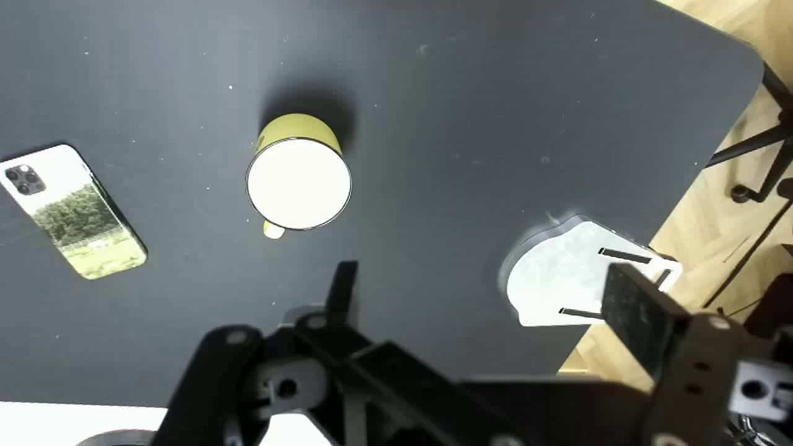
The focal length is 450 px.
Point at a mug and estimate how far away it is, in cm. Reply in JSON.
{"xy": [299, 179], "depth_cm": 41.3}
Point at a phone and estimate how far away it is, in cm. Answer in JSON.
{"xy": [81, 210], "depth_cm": 47.1}
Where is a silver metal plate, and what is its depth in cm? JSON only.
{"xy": [552, 285], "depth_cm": 64.7}
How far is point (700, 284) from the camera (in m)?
1.975
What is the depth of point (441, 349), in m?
0.706
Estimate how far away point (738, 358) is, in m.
0.097
